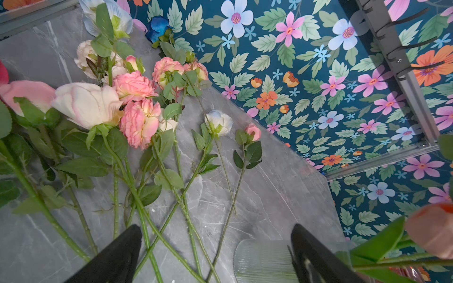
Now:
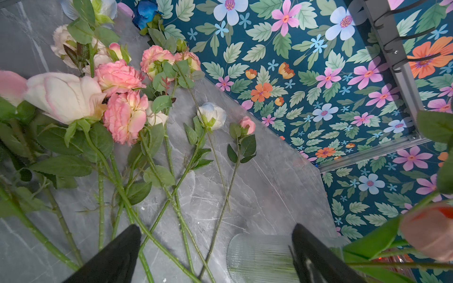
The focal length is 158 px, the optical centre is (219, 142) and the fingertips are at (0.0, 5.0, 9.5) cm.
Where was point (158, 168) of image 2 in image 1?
[168, 171]
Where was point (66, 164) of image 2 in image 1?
[87, 165]
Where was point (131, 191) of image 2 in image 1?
[142, 193]
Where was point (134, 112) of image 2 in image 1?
[148, 118]
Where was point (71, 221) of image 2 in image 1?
[88, 219]
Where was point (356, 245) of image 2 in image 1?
[362, 248]
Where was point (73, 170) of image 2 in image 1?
[93, 170]
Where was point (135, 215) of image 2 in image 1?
[147, 216]
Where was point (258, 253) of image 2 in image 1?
[264, 258]
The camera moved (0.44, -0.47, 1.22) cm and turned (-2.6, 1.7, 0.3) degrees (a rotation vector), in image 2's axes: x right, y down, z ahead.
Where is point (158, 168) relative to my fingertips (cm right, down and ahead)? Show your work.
In image 1: (168, 171)
Lens distortion: small
Without the rotation = (168, 171) rotated by (2.6, -1.7, -0.3) degrees = (163, 164)
Shift in x = 163 − 158 = 5 px, too small to triangulate
Depth by eye ≈ 26.8 cm
Right of the camera ≈ -10.2 cm
Down from the camera ≈ 4.1 cm
From the fingertips = (right, down, depth) − fingertips = (-10.2, 4.1, 26.8) − (0.0, 5.0, 9.5) = (-10.2, -0.9, 17.3) cm
Between the fingers? no
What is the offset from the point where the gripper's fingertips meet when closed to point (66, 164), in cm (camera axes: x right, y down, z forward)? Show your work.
In image 1: (87, 165)
Lens distortion: small
Without the rotation = (87, 165) rotated by (2.6, -1.7, -0.3) degrees = (80, 159)
Shift in x = 80 − 66 = 14 px
Pixels from centre = 80 − 219 = -139 px
Depth = (focal length × move right − pixels from centre × move ahead) / shift = (158 × 0.44 − (-139) × 1.22) / 14 = (69.52 − (-169.58)) / 14 = 239.1 / 14 = 17.1 cm
Right of the camera ≈ -16.6 cm
Down from the camera ≈ 2.2 cm
From the fingertips = (right, down, depth) − fingertips = (-16.6, 2.2, 17.1) − (0.0, 5.0, 9.5) = (-16.6, -2.8, 7.6) cm
Between the fingers? no
